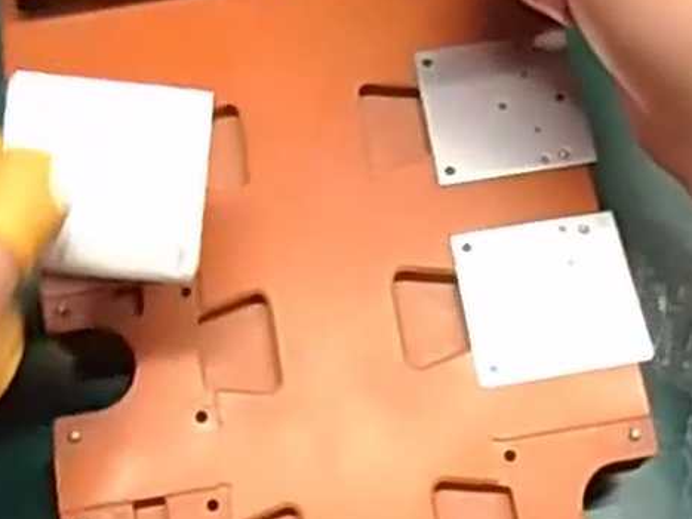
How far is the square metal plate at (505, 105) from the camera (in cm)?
33.0
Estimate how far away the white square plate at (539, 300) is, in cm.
31.1
